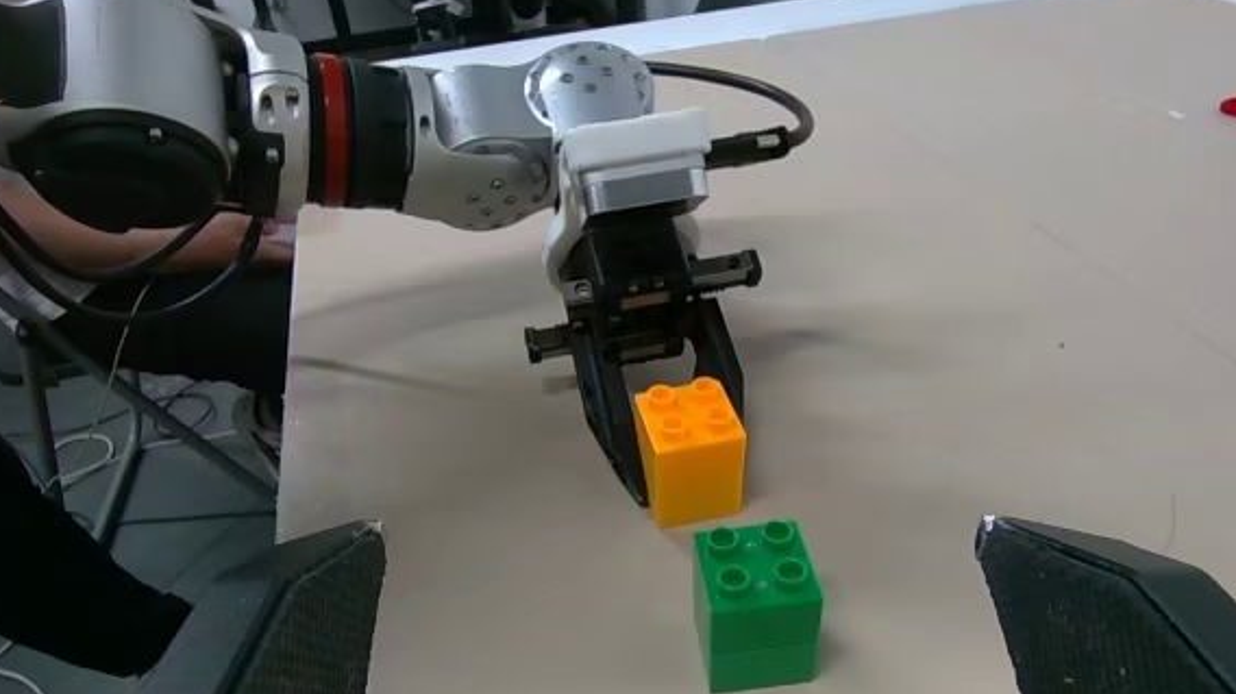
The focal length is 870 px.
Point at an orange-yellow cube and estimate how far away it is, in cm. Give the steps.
Location: (690, 436)
Edge pixels: (643, 460), (744, 442)
Apparent span = √((744 - 643)² + (460 - 442)²) = 103 px
True span ≈ 3.3 cm
Distance from the camera = focal length · true span / apparent span = 870 · 3.3 / 103 = 27.9 cm
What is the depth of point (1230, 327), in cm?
36.3
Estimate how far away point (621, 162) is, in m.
0.279
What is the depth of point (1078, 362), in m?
0.352
